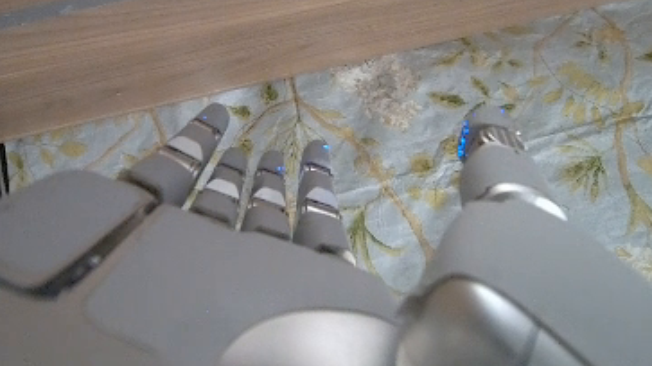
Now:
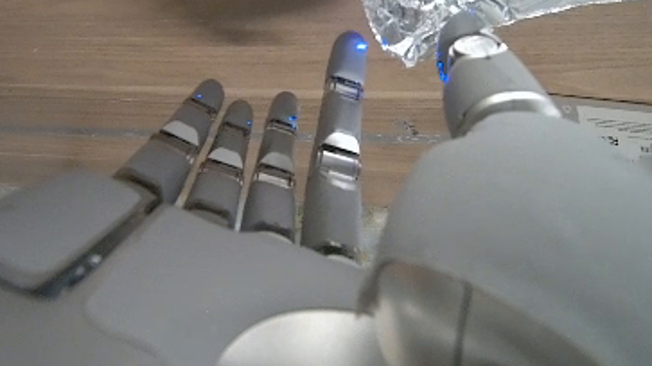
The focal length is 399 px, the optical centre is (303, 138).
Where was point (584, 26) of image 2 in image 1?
out of view
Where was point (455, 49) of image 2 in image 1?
moved
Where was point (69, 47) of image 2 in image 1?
out of view
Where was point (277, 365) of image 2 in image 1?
moved
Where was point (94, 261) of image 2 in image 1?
on the gripper
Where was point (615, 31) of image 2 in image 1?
out of view
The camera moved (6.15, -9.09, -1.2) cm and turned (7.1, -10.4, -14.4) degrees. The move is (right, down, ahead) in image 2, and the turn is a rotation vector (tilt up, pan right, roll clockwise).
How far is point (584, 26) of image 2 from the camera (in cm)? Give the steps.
Match in image 1: out of view, so can't triangulate
Depth by eye ≈ 19.6 cm
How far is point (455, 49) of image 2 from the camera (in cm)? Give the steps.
Match in image 1: it moved, so can't triangulate
Depth by eye ≈ 9.8 cm
